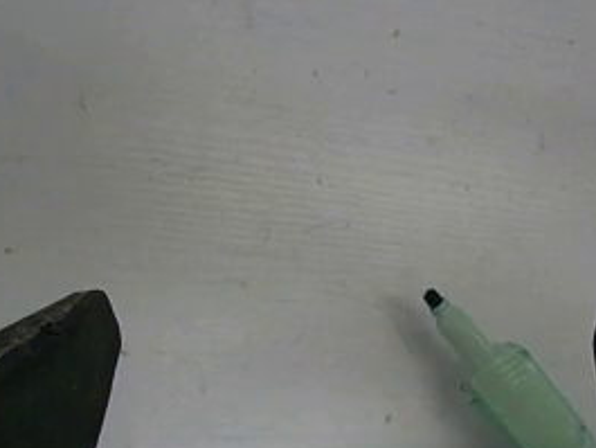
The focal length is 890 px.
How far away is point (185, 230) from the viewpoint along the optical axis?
29.9 cm

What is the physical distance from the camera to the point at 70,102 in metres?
0.293

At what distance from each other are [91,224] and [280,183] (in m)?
0.064

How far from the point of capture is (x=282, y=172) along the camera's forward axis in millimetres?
307

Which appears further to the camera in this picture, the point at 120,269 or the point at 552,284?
the point at 552,284

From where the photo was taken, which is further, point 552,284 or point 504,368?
point 552,284

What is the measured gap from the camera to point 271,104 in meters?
0.307

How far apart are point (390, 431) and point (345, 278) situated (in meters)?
0.056

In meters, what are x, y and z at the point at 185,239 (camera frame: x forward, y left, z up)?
(0.299, 0.037, -0.005)

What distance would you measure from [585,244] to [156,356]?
0.165 metres

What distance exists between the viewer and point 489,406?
0.979 feet

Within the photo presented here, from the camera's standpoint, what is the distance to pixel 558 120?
0.331 m

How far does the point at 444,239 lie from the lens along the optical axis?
31.9 centimetres

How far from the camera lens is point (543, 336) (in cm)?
32.6

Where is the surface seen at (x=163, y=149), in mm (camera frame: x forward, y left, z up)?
(299, 44, 25)

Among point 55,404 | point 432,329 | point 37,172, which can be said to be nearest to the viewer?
point 55,404

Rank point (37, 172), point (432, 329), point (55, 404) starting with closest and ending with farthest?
point (55, 404), point (37, 172), point (432, 329)

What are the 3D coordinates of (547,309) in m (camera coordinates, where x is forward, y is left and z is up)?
(0.326, -0.094, -0.032)

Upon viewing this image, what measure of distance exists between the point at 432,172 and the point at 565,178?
54 mm

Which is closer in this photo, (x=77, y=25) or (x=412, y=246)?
(x=77, y=25)

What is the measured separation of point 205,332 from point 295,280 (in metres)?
0.035

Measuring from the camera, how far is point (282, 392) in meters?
0.304
